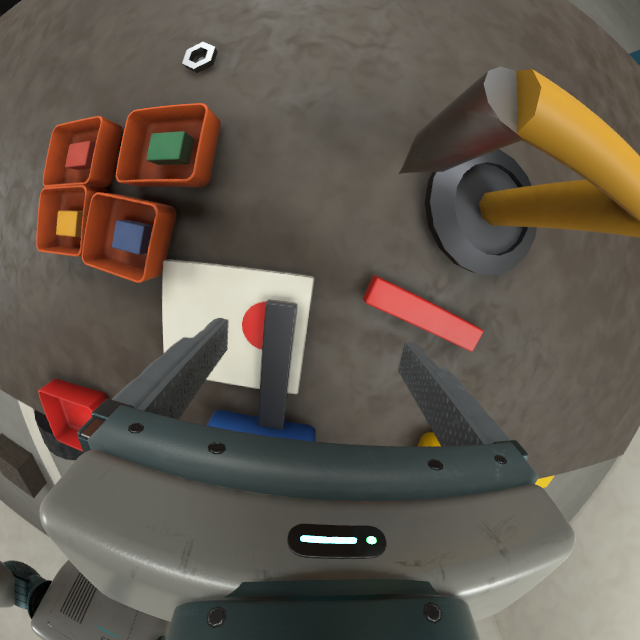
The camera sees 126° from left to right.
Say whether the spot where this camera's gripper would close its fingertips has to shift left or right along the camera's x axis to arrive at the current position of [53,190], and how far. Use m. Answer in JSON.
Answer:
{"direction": "left", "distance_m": 0.323}

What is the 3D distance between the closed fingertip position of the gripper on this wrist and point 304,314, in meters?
0.084

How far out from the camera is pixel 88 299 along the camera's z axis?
0.953ft

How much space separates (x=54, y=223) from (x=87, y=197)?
100 millimetres

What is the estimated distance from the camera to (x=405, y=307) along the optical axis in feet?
0.913

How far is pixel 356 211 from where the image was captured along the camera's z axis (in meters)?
0.270

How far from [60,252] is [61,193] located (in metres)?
0.093

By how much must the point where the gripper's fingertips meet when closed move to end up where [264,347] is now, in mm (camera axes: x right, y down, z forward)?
(-52, 8, 74)

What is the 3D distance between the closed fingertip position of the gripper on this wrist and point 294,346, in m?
0.092

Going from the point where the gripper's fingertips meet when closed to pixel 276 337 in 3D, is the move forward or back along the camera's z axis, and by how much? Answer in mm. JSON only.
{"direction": "forward", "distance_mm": 70}

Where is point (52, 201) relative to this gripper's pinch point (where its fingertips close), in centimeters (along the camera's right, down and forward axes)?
(-33.1, -16.7, 2.3)

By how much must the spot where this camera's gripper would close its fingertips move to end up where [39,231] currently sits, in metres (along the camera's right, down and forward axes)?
(-0.338, -0.126, 0.015)

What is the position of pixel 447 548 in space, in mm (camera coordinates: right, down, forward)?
(26, 46, 42)

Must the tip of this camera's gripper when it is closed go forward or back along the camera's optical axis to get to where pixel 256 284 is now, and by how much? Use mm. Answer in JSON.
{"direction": "forward", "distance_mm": 70}

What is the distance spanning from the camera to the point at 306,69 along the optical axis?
0.222 metres

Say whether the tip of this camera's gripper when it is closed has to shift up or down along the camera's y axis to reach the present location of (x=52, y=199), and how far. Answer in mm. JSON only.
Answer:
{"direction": "up", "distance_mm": 169}

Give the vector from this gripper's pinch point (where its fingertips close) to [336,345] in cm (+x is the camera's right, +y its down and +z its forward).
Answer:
(2.1, 0.8, 10.3)

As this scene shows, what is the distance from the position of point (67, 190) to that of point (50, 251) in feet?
0.271

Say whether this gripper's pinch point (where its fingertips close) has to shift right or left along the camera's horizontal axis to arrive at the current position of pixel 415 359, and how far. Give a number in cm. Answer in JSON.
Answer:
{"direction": "right", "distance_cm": 6.5}

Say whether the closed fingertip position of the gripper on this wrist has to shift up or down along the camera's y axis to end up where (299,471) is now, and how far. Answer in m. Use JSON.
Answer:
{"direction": "down", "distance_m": 0.017}
